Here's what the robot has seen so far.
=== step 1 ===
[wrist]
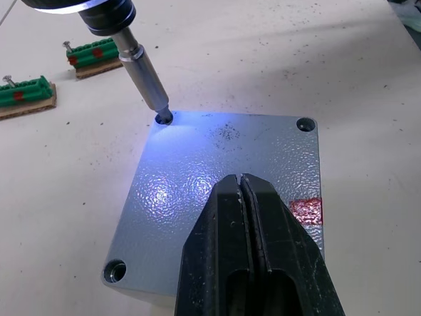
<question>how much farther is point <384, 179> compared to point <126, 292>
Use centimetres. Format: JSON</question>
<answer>{"estimate_cm": 5.8}</answer>
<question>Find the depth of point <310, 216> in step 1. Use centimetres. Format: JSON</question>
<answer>{"estimate_cm": 9.4}</answer>
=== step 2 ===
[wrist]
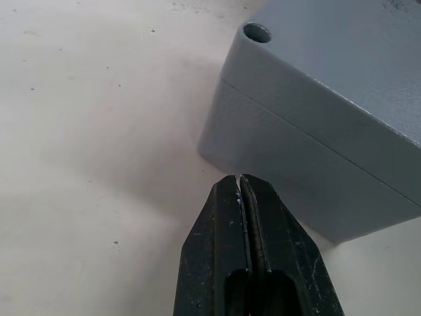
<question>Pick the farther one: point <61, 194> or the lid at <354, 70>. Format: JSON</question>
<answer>{"estimate": "point <61, 194>"}</answer>
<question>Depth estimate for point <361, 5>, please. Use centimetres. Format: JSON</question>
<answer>{"estimate_cm": 9.3}</answer>
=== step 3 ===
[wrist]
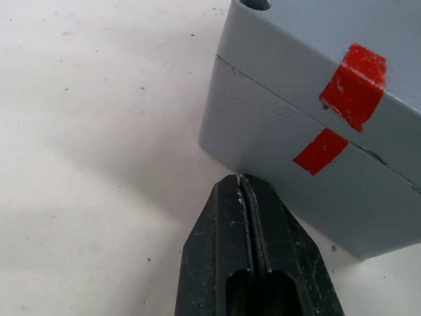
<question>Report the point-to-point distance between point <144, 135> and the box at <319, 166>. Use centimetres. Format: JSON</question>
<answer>{"estimate_cm": 6.3}</answer>
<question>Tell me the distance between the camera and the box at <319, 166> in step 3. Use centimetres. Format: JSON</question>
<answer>{"estimate_cm": 7.6}</answer>
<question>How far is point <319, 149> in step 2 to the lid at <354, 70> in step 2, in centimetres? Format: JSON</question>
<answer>{"estimate_cm": 2.2}</answer>
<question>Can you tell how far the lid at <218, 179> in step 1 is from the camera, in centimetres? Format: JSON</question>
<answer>{"estimate_cm": 10.6}</answer>
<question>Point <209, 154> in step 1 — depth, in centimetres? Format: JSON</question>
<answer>{"estimate_cm": 11.3}</answer>
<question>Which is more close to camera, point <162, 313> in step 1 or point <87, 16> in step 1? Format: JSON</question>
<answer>{"estimate": "point <87, 16> in step 1"}</answer>
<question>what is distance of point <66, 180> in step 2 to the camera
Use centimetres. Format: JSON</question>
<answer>{"estimate_cm": 9.4}</answer>
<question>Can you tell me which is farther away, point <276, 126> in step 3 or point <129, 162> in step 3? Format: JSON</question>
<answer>{"estimate": "point <129, 162> in step 3"}</answer>
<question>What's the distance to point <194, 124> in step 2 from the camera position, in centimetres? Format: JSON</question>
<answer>{"estimate_cm": 11.8}</answer>
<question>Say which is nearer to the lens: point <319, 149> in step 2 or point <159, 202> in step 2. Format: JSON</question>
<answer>{"estimate": "point <319, 149> in step 2"}</answer>
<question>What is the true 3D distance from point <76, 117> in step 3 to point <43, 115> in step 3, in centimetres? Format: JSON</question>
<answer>{"estimate_cm": 1.2}</answer>
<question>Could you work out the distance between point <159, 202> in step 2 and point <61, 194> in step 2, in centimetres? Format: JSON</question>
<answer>{"estimate_cm": 3.2}</answer>
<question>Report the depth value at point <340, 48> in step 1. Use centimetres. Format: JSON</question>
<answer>{"estimate_cm": 22.1}</answer>
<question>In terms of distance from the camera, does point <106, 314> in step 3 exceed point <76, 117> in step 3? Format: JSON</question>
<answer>{"estimate": false}</answer>
